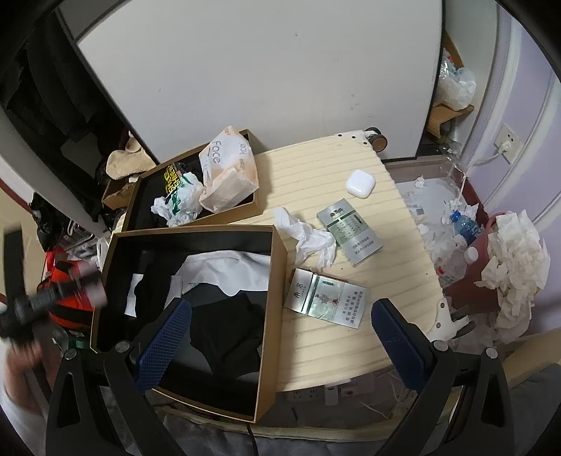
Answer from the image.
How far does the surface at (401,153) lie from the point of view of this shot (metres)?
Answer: Looks like 0.524 m.
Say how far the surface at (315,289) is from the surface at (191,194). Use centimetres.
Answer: 23.0 cm or so.
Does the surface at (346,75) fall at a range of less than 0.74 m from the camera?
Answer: Yes
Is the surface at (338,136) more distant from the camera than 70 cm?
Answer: No
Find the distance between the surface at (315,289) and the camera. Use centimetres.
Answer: 26.6 cm or so.
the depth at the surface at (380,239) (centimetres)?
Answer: The depth is 29.9 cm.
